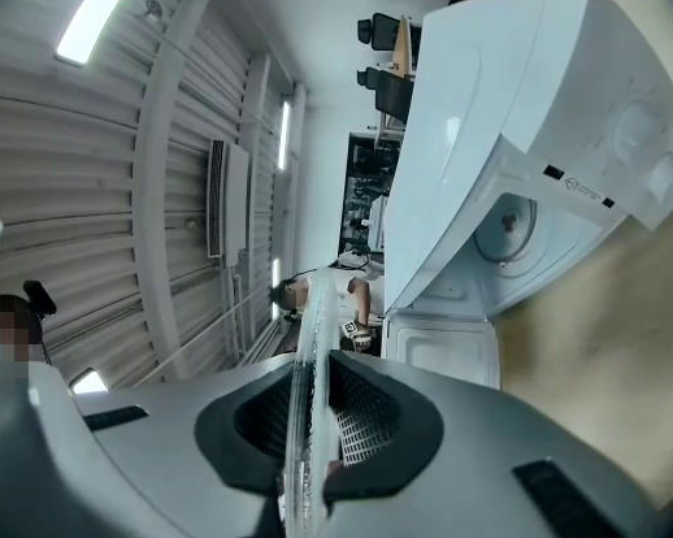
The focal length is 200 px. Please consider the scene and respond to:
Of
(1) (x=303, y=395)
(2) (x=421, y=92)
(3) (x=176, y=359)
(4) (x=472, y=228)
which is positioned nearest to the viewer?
(1) (x=303, y=395)

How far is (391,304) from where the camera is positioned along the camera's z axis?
341mm

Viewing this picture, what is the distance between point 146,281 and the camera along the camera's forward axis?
1353mm

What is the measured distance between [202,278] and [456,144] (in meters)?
2.938

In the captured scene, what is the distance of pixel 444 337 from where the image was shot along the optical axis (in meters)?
0.350

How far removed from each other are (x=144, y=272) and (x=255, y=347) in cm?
250.4

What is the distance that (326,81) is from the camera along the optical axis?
2.838 m

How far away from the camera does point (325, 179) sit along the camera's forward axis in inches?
157.06

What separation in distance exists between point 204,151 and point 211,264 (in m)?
1.549

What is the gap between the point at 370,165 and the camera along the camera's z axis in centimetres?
381.0

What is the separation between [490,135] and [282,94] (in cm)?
489.6

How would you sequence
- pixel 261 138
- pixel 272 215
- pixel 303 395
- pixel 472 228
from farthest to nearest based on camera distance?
pixel 272 215
pixel 261 138
pixel 472 228
pixel 303 395

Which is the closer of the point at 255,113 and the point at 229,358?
the point at 255,113

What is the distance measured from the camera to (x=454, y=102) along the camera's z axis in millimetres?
131

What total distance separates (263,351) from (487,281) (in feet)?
13.616

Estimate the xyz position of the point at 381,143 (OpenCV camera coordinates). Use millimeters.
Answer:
(1010, -2710, 3752)

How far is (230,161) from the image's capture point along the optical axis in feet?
6.664

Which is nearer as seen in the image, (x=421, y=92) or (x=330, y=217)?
(x=421, y=92)

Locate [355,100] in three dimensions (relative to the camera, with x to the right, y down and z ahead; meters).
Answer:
(0.446, -3.498, 3.282)

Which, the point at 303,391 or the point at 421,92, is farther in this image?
the point at 421,92

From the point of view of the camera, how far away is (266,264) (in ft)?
13.247

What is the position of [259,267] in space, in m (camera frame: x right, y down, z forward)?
(-1.525, -0.029, 3.694)

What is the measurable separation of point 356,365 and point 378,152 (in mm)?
4489
